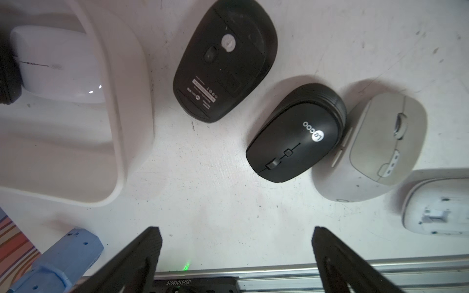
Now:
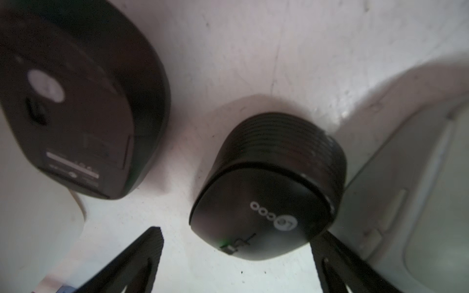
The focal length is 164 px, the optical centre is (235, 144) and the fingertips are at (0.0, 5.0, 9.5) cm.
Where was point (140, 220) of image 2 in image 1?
[197, 154]
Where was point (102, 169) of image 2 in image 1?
[220, 96]
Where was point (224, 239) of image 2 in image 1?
[272, 155]
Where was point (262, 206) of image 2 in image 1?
[309, 124]
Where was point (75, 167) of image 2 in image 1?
[204, 92]
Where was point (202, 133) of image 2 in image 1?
[268, 93]
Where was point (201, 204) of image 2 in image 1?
[268, 128]
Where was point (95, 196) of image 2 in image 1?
[198, 117]
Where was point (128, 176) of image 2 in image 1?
[233, 104]
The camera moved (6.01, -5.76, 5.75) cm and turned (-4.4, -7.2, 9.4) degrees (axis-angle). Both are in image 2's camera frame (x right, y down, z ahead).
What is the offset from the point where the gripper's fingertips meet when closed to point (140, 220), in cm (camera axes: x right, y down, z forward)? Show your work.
Match in image 1: (197, 154)
Lens distortion: small
Without the rotation = (197, 154) rotated by (4.4, 7.2, -9.4) degrees = (219, 146)
Disparity in x = 219 - 140 = 79 px
Pixels from centre = 219 - 235 = -16 px
Depth = (focal length · move right - pixels from centre · move ahead) / disparity = (164 · 6.01 - (-16) · 5.75) / 79 = (985.64 - (-92)) / 79 = 1077.64 / 79 = 13.6 cm
Right of the camera ≈ -7.9 cm
Down from the camera ≈ 6.0 cm
Offset = (right, down, depth) - fingertips = (-7.9, 6.0, 13.6) - (0.0, 5.0, 9.5) = (-7.9, 1.0, 4.1) cm
Between the fingers? no
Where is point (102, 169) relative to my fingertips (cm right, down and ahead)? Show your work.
Match in image 1: (220, 96)
Lens distortion: small
Without the rotation = (220, 96) rotated by (4.4, 7.2, -9.4) degrees = (232, 84)
Disparity in x = 232 - 102 = 130 px
Pixels from centre = 232 - 235 = -3 px
Depth = (focal length · move right - pixels from centre · move ahead) / disparity = (164 · 6.01 - (-3) · 5.75) / 130 = (985.64 - (-17.25)) / 130 = 1002.89 / 130 = 7.7 cm
Right of the camera = (x - centre x) · depth / focal length = (102 - 235) · 7.7 / 164 = -6.2 cm
Down from the camera = (y - centre y) · depth / focal length = (169 - 144) · 7.7 / 164 = 1.2 cm
Offset = (right, down, depth) - fingertips = (-6.2, 1.2, 7.7) - (0.0, 5.0, 9.5) = (-6.2, -3.8, -1.8) cm
Between the fingers? no
